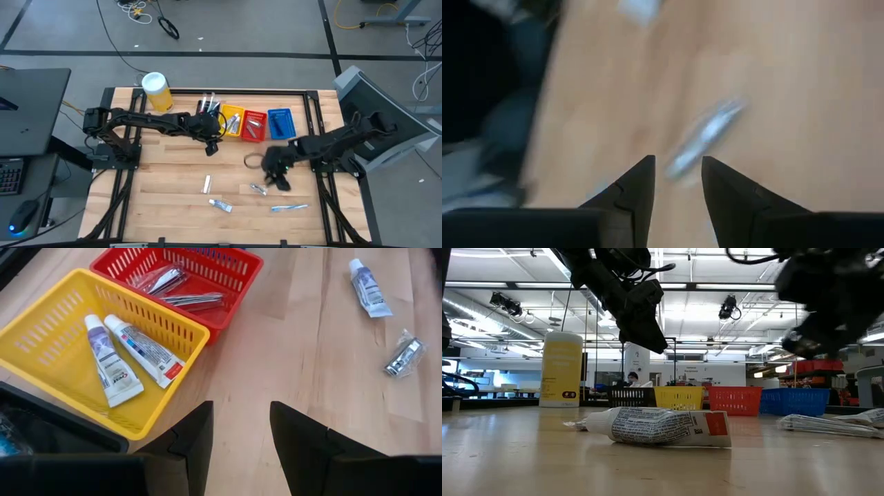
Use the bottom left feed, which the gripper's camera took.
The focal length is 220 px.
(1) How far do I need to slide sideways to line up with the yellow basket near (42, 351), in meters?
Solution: Left 0.186 meters.
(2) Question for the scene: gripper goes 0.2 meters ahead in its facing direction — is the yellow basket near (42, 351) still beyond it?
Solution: No.
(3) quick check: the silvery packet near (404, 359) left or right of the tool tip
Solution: Right.
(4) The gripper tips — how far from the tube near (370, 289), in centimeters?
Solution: 30.6 centimeters.
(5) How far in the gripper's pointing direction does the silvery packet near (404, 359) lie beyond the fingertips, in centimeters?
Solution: 17.0 centimeters.
